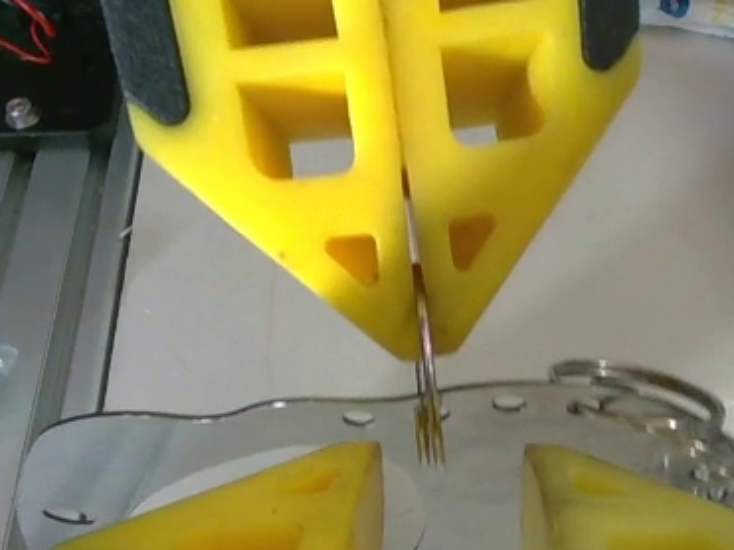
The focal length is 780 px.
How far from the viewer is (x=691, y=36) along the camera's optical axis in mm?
382

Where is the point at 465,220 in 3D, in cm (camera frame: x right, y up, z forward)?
(1.0, 0.6, 8.1)

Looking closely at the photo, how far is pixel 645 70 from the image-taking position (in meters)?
0.367

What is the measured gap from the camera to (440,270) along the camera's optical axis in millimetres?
82

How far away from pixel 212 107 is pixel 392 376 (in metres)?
0.207

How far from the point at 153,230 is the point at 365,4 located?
25.1 cm

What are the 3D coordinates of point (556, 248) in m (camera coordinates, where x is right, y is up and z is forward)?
(0.076, 0.011, 0.307)

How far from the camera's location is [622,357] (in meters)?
0.280

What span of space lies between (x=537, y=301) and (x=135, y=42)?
0.237 m

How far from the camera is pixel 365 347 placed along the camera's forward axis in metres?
0.282

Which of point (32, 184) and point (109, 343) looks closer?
point (109, 343)

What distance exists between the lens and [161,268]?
301mm

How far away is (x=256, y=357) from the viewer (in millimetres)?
281

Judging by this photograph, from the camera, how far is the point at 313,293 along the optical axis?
29.4cm

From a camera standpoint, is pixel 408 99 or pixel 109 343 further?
pixel 109 343

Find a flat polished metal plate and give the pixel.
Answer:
(194, 450)

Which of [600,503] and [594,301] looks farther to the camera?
[594,301]

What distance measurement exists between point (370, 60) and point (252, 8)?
14 millimetres
